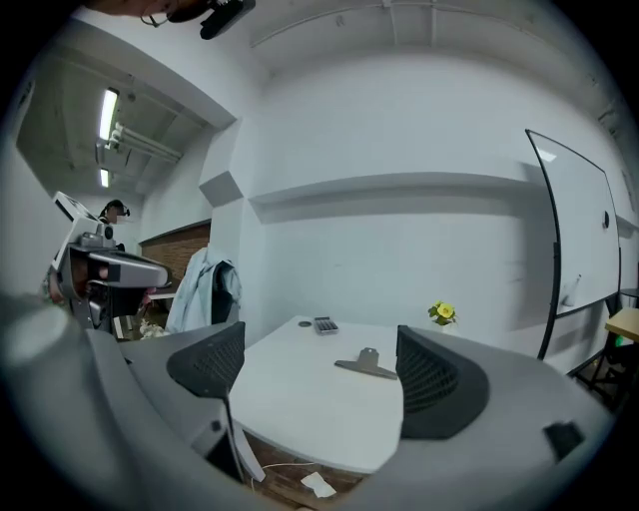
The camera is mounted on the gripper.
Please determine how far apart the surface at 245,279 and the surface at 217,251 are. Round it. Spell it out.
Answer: Thirty-eight centimetres.
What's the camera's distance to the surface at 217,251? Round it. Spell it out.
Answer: Sixty centimetres.
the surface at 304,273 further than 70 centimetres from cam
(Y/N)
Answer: Y.
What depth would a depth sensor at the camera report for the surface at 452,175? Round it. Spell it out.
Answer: Fifty-three centimetres.
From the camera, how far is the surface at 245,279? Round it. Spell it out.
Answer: Ninety-three centimetres.
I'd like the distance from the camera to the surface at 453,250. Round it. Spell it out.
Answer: Sixty-three centimetres.
